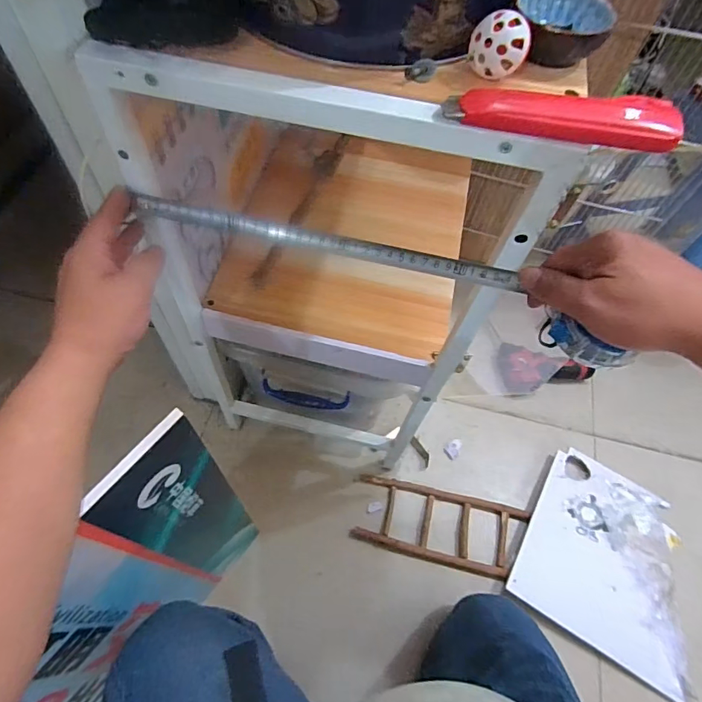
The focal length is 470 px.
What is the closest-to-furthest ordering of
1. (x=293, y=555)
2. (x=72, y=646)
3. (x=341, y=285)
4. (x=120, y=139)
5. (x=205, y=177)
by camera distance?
(x=120, y=139) → (x=72, y=646) → (x=205, y=177) → (x=341, y=285) → (x=293, y=555)

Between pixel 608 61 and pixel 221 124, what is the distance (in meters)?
0.597

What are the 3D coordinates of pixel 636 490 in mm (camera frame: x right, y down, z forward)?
(548, 269, 944)

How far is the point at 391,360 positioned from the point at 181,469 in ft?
0.953

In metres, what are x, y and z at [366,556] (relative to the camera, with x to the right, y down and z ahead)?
(0.024, 0.368, 0.839)

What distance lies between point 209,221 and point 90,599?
350 millimetres

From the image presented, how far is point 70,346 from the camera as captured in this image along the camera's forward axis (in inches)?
12.48

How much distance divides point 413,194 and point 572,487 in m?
0.630

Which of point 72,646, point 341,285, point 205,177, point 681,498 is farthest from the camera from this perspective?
point 681,498

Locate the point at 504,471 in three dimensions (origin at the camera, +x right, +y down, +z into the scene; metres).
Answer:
(0.303, 0.239, 0.953)

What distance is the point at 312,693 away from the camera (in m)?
0.732

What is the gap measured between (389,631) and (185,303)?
2.060 feet

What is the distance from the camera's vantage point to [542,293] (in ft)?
1.206

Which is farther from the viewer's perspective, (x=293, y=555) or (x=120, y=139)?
(x=293, y=555)

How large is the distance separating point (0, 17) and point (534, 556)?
1.013m

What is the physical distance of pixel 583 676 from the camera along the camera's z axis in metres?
0.792

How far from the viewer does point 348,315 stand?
0.664m

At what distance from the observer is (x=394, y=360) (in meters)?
0.589

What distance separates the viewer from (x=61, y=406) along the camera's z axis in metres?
0.301

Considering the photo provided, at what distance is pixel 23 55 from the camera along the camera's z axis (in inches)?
14.44

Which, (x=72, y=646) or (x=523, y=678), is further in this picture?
(x=523, y=678)

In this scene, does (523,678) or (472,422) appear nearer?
(523,678)

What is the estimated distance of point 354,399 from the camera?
761 mm
